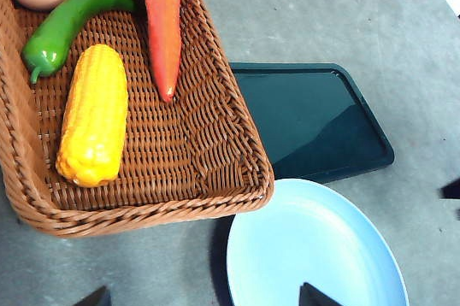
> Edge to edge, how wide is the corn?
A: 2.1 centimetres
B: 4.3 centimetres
B
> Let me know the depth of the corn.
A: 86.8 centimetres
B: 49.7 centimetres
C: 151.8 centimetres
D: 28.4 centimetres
D
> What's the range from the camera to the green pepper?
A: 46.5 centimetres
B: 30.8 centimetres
B
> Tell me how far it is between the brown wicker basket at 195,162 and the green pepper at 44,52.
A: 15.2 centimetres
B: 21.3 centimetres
A
